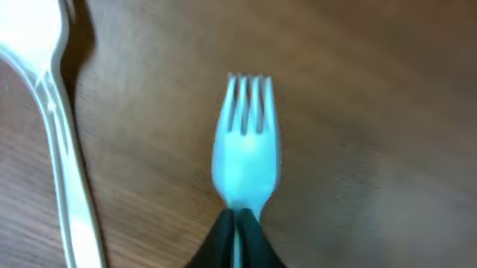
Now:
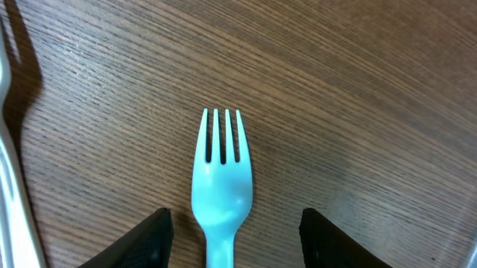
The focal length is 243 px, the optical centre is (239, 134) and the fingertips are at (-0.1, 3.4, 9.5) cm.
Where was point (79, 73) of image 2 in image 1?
[132, 31]
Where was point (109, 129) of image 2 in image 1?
[158, 89]
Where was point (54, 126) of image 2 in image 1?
[106, 84]
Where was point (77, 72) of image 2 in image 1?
[130, 30]
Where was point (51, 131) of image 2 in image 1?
[103, 88]
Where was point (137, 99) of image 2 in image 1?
[186, 60]
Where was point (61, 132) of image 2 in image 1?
[112, 89]
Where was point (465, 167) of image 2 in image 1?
out of view
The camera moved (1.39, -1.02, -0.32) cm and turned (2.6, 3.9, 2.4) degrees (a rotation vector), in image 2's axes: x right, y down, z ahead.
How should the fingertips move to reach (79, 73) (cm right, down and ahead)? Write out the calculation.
Same point in image 1: (132, 31)
Lens distortion: small
Corrected for the turn = (132, 31) rotated by (-2.6, -3.9, -2.4) degrees = (110, 46)
Parallax in x = 110 − 79 = 31 px
Pixels from centre = 110 − 239 = -129 px
Depth = (focal length × move right − pixels from centre × move ahead) ÷ parallax = (243 × 1.39 − (-129) × (-0.32)) ÷ 31 = (337.77 − 41.28) ÷ 31 = 296.49 ÷ 31 = 9.6 cm
Right of the camera = (x − centre x) × depth ÷ focal length = (79 − 239) × 9.6 ÷ 243 = -6.3 cm
Down from the camera = (y − centre y) × depth ÷ focal length = (73 − 134) × 9.6 ÷ 243 = -2.4 cm
Offset = (right, down, depth) − fingertips = (-6.3, -2.4, 9.6) − (-0.1, 3.4, 9.5) = (-6.2, -5.8, 0.1) cm
If I closed now, would that point be between the fingertips? no
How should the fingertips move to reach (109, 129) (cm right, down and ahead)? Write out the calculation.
Same point in image 1: (158, 89)
Lens distortion: small
Corrected for the turn = (158, 89) rotated by (-2.6, -3.9, -2.4) degrees = (138, 103)
Parallax in x = 138 − 109 = 29 px
Pixels from centre = 138 − 239 = -101 px
Depth = (focal length × move right − pixels from centre × move ahead) ÷ parallax = (243 × 1.39 − (-101) × (-0.32)) ÷ 29 = (337.77 − 32.32) ÷ 29 = 305.45 ÷ 29 = 10.5 cm
Right of the camera = (x − centre x) × depth ÷ focal length = (109 − 239) × 10.5 ÷ 243 = -5.6 cm
Down from the camera = (y − centre y) × depth ÷ focal length = (129 − 134) × 10.5 ÷ 243 = -0.2 cm
Offset = (right, down, depth) − fingertips = (-5.6, -0.2, 10.5) − (-0.1, 3.4, 9.5) = (-5.5, -3.6, 1.0) cm
If I closed now, would that point be between the fingertips? no
